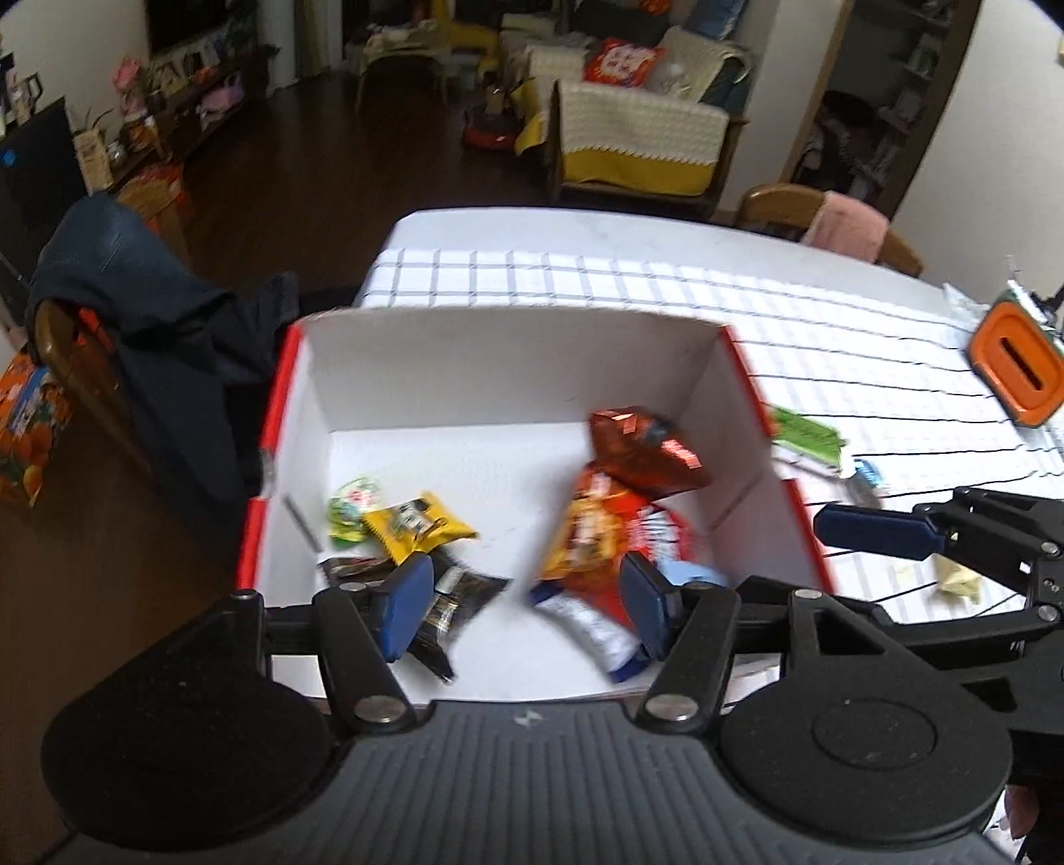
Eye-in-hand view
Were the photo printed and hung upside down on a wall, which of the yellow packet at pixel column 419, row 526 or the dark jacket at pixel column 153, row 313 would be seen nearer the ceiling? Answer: the yellow packet
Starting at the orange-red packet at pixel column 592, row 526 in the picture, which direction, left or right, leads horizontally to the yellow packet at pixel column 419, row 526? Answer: left
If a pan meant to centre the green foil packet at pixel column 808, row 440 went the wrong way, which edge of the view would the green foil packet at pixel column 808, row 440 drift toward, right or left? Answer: right
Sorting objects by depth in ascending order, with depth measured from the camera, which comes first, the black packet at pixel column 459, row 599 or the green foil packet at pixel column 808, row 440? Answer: the black packet
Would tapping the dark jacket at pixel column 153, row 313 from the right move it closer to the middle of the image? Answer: no
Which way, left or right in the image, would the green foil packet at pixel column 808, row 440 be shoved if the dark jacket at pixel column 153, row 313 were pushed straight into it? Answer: right
